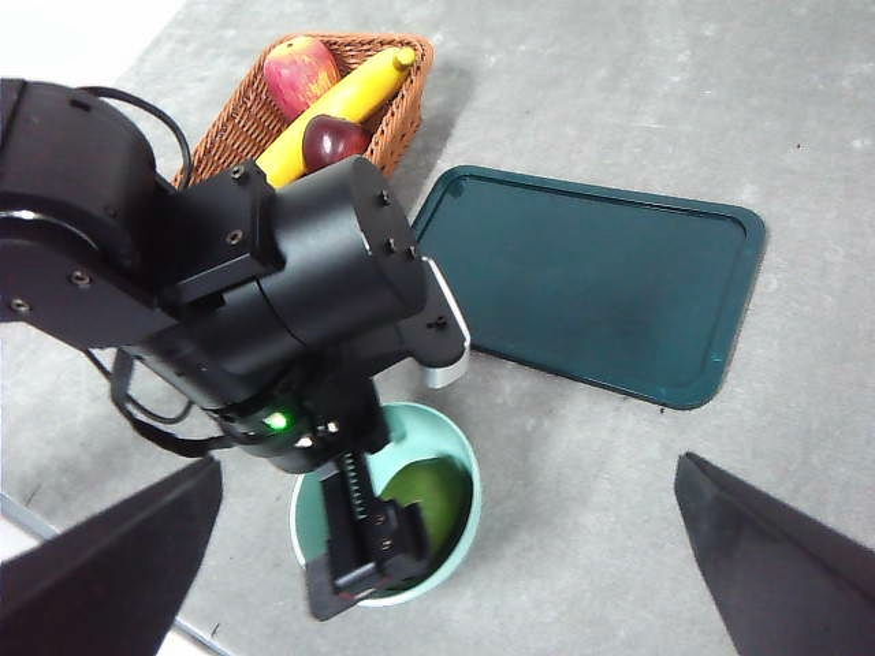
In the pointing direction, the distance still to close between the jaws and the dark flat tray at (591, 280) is 337 millimeters.
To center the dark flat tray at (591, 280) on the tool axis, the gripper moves 107 millimeters right and 63 millimeters down.
